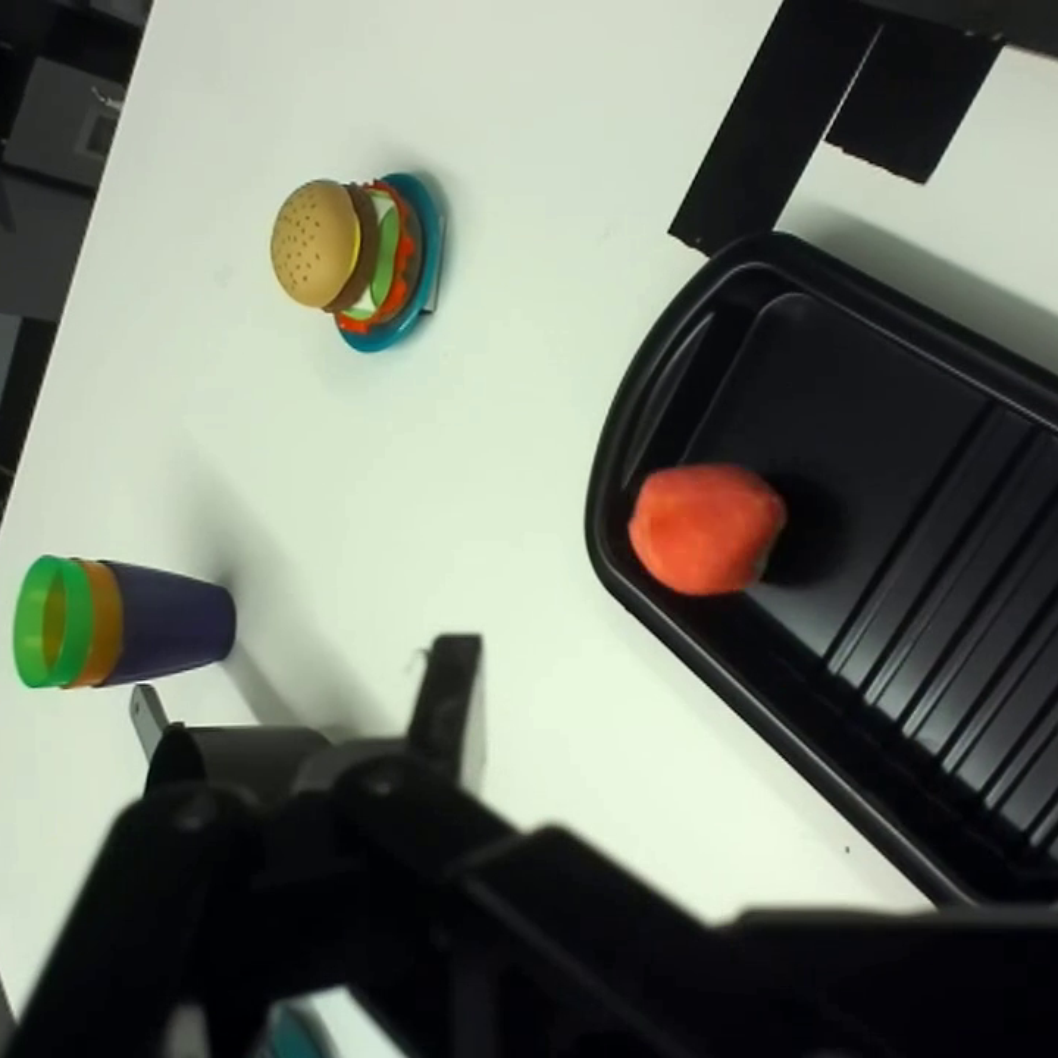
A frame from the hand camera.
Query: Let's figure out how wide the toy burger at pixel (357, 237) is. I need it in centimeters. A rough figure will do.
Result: 9
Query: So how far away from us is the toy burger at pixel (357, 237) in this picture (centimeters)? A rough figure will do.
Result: 56
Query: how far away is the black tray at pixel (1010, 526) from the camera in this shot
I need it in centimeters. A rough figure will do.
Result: 36
